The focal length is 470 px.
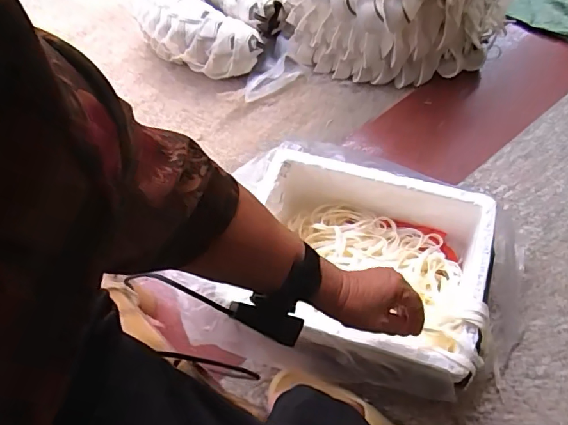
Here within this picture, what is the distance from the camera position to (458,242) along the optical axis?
749 millimetres

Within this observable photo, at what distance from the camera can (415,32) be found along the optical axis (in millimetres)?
827

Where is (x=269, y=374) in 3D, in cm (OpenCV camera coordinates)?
(-1.8, 24.5, 73.3)

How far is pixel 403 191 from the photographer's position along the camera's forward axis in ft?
2.243

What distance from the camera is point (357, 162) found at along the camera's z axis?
0.708 metres

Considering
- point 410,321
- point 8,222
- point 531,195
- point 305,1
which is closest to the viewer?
point 8,222

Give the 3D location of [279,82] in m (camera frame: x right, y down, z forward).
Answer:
(-0.005, -0.306, 1.079)

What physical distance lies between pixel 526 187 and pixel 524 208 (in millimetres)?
43

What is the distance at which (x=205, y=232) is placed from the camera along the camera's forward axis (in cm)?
37.3

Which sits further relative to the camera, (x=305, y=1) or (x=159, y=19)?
(x=159, y=19)

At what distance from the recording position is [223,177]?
15.05 inches

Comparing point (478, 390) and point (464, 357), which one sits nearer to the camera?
point (464, 357)

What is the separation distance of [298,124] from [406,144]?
239mm

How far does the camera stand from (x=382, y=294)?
0.471m

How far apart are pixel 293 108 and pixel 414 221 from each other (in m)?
0.428

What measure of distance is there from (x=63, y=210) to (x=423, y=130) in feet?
2.747

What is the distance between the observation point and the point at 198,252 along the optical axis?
38.9 centimetres

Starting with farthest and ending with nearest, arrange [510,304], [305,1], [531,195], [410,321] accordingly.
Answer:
1. [305,1]
2. [531,195]
3. [510,304]
4. [410,321]

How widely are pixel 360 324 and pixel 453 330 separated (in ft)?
0.536

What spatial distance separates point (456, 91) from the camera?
0.918m

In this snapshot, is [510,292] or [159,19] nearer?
[510,292]

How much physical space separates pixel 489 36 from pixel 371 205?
0.536 metres

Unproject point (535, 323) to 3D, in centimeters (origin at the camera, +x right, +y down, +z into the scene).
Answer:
(39.5, 17.3, 70.4)
